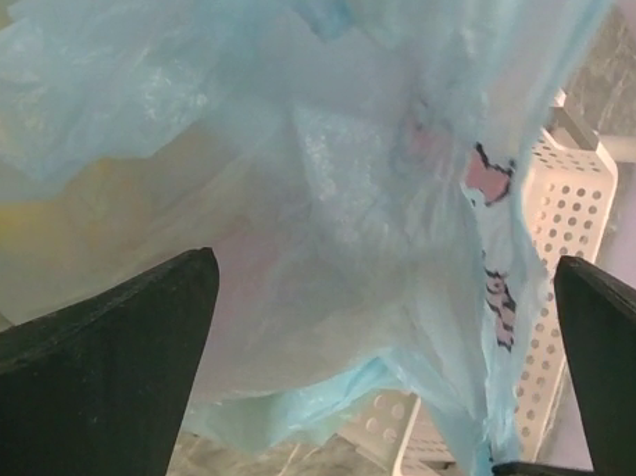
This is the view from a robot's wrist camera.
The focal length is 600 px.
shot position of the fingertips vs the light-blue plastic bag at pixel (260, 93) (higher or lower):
lower
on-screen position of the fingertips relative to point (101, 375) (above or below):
above
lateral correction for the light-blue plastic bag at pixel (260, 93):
3 centimeters left
